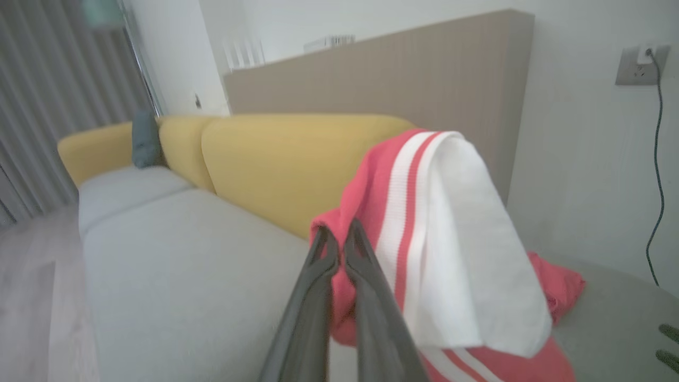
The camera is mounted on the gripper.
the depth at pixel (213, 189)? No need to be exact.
About 1.48 m from the camera.
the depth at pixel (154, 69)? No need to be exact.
About 2.42 m from the camera.
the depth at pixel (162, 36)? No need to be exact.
About 2.00 m from the camera.
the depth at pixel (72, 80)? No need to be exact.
About 2.42 m from the camera.
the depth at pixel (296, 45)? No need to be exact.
About 1.43 m from the camera.
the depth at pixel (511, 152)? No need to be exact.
About 0.81 m from the camera.
